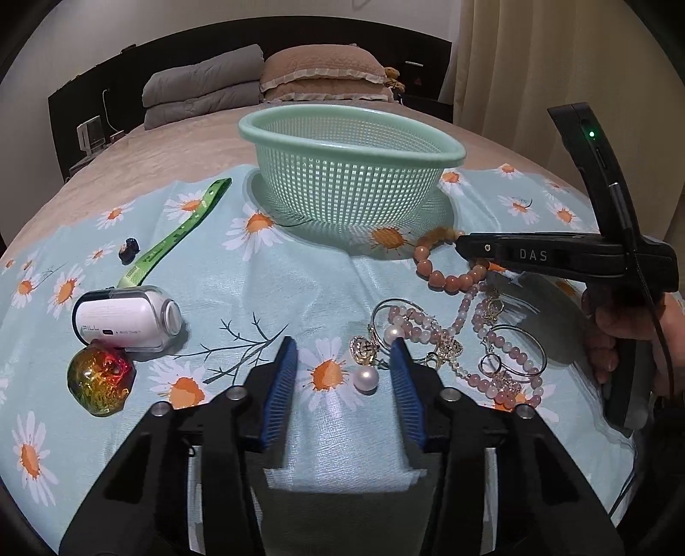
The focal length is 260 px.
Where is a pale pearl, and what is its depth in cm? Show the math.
Pixel: (364, 379)
Opposite edges: (352, 379), (379, 379)
Size in the image = 379 - 352 = 27 px
Actual size ≈ 1.2 cm
Distance from the camera = focal length * actual size / size in the image = 260 * 1.2 / 27 = 11.6 cm
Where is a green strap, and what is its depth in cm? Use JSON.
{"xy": [146, 263], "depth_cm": 16.0}
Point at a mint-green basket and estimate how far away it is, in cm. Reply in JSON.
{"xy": [334, 163], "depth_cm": 15.0}
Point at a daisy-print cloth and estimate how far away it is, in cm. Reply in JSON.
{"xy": [257, 275], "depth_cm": 16.5}
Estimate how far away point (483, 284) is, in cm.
17.9
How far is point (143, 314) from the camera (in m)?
0.111
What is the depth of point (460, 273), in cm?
18.7
